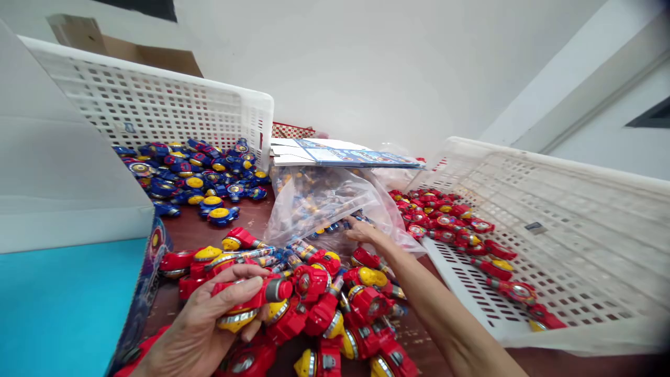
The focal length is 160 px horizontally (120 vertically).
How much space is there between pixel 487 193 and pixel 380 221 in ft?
1.480

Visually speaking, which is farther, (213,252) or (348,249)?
(348,249)

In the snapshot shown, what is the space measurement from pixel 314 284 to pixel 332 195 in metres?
0.293

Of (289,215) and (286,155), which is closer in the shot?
(289,215)

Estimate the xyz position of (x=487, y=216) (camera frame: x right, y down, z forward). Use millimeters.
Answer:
(564, 133, 576)

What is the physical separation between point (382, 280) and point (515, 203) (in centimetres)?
54.3

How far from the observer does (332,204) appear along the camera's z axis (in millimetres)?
472

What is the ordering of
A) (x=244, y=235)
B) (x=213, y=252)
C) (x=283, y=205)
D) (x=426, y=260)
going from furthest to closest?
(x=426, y=260), (x=283, y=205), (x=244, y=235), (x=213, y=252)

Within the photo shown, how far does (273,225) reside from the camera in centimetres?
41.6

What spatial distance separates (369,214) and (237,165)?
0.514 m

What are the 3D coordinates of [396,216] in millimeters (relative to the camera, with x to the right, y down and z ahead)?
(213, 116, 506)

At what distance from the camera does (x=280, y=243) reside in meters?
0.401

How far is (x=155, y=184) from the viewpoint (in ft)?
1.452

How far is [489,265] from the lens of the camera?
46.1 cm

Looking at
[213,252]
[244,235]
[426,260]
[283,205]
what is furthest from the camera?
[426,260]

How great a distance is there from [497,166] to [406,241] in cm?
51.2

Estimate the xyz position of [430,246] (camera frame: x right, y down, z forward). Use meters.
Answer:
(0.338, 0.254, 0.537)

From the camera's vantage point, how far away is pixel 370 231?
0.386 meters

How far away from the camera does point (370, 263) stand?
39.8cm

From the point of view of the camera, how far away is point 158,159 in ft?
1.722

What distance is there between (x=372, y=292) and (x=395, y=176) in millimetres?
771

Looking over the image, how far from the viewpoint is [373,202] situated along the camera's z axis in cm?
44.3
